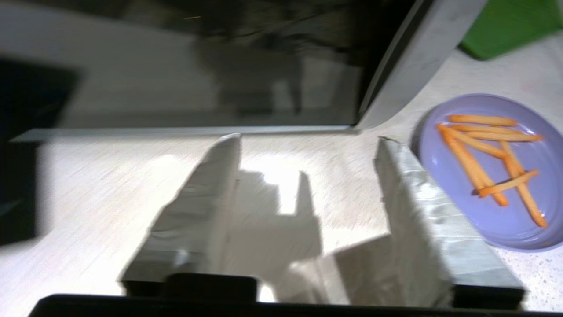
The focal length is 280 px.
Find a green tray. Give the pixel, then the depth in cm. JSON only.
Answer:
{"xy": [509, 22], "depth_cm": 41.6}

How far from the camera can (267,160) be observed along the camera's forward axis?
322 mm

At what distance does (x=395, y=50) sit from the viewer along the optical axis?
0.598 ft

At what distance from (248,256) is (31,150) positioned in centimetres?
27.3

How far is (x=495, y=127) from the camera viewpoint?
1.171 feet

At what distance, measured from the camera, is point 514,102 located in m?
0.356

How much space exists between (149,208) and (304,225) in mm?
165

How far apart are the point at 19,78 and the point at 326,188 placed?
0.972 feet

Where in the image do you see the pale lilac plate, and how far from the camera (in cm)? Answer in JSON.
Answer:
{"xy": [484, 206], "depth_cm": 32.4}

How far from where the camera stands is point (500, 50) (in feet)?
1.289

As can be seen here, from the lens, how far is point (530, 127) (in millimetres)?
352

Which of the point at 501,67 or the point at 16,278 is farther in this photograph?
the point at 501,67

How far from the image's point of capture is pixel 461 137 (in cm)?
34.3

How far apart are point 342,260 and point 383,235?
2.02 inches

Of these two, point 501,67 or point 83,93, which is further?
point 501,67

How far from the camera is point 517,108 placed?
35.5cm

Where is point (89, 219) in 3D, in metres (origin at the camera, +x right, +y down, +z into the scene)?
(-0.201, 0.062, 0.294)

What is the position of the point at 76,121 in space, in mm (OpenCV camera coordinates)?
(-221, -41, 301)
